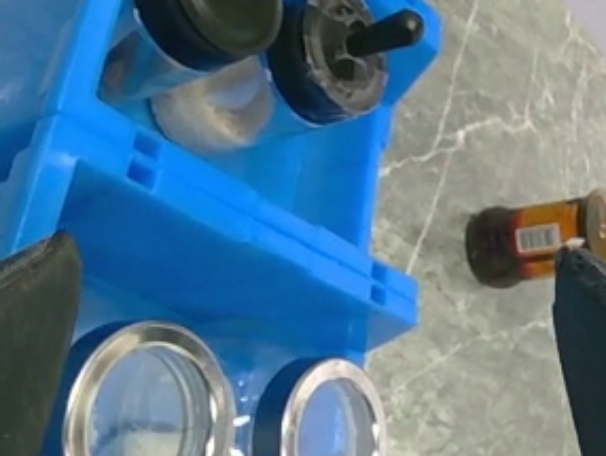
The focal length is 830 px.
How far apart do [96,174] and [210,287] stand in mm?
105

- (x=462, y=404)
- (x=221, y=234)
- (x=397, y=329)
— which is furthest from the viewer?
(x=462, y=404)

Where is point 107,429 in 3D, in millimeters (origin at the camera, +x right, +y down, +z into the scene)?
(-61, 63, 270)

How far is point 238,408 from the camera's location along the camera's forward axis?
1.097 ft

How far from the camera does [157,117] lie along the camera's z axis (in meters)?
0.426

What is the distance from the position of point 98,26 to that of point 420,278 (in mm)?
377

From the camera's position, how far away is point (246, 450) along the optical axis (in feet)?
1.073

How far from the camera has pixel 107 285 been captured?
1.243 feet

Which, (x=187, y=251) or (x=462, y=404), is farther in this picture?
(x=462, y=404)

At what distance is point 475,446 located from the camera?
2.063 ft

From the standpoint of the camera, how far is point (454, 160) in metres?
0.664

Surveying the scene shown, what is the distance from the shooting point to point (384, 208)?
0.582 m

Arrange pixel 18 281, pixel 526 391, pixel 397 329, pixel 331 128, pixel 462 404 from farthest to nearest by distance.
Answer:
pixel 526 391 > pixel 462 404 > pixel 331 128 > pixel 397 329 > pixel 18 281

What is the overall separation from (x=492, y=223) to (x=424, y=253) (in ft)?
0.236

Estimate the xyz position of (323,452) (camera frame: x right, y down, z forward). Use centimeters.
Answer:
(0.9, 9.1, 34.4)

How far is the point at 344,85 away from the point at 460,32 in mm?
367

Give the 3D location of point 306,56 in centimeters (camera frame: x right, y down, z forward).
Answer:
(0.2, -7.5, 35.7)

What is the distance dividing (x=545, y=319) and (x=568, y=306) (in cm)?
64.3

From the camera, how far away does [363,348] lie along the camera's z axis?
16.93 inches

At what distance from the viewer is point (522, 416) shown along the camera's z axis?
0.691 meters

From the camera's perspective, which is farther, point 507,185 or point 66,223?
point 507,185

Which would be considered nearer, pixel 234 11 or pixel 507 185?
pixel 234 11

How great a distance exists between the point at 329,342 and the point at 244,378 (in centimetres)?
8.6
